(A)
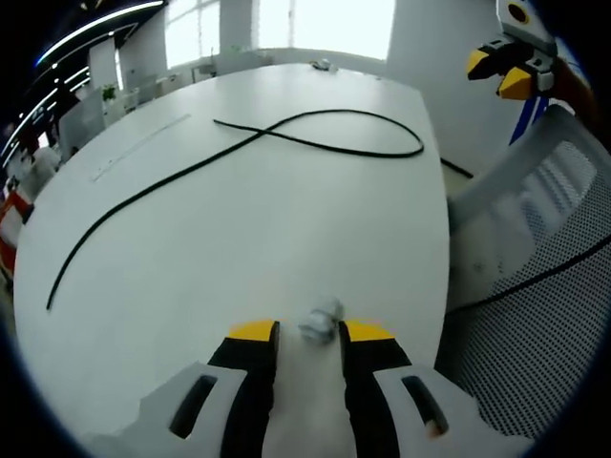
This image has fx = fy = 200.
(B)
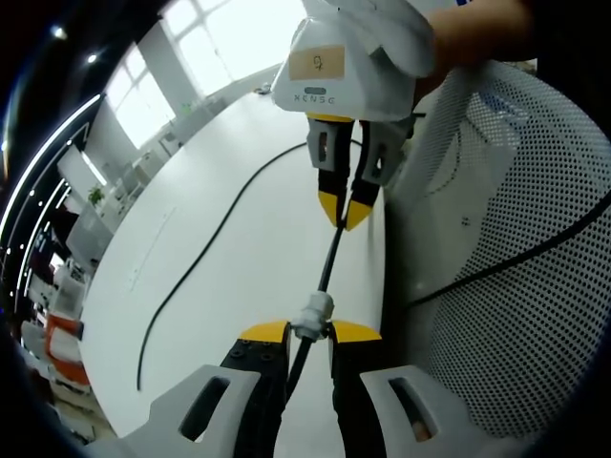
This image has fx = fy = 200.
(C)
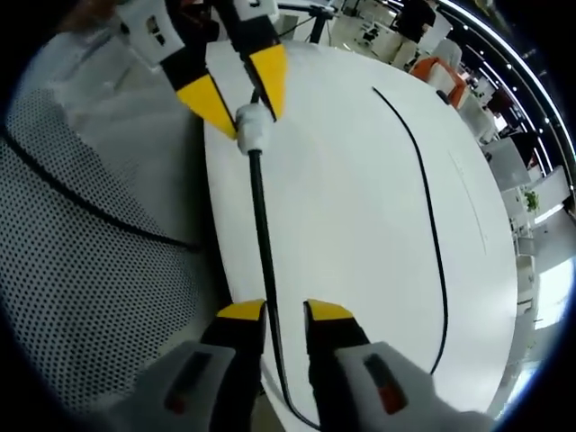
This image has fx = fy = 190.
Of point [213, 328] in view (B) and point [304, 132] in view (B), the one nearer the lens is point [213, 328] in view (B).
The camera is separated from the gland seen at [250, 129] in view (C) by 0.097 m.
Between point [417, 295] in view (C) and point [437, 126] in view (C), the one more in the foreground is point [417, 295] in view (C).
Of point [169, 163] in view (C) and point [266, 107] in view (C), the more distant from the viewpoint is point [169, 163] in view (C).
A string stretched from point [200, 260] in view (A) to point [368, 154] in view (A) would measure 0.253 m.
